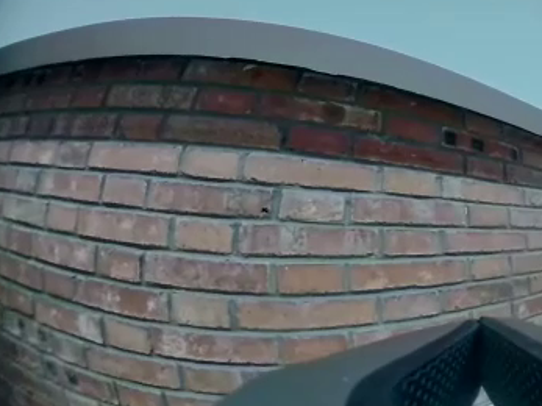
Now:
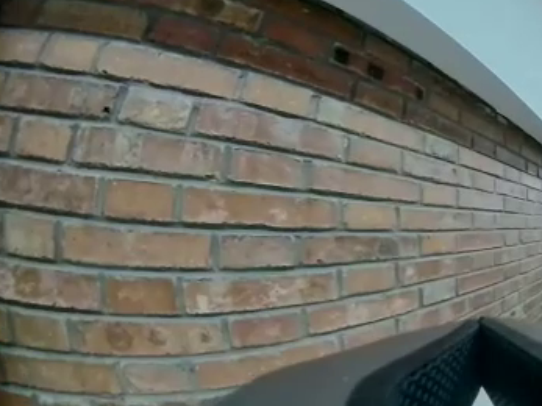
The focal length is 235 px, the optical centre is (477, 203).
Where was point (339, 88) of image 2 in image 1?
[454, 166]
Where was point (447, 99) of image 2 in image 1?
[536, 152]
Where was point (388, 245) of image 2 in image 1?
[505, 289]
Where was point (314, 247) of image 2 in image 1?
[452, 297]
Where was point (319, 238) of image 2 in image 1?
[455, 289]
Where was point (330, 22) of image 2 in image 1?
[434, 110]
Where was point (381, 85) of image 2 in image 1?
[484, 155]
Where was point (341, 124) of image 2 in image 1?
[460, 196]
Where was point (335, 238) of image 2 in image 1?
[466, 288]
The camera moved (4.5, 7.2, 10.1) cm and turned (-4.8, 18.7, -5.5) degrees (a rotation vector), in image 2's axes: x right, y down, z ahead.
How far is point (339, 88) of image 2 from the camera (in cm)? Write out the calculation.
In image 1: (454, 166)
Lens distortion: too large to triangulate
Depth by eye ≈ 36.4 cm
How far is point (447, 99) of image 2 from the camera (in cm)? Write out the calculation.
In image 1: (536, 152)
Lens distortion: too large to triangulate
Depth by eye ≈ 59.4 cm
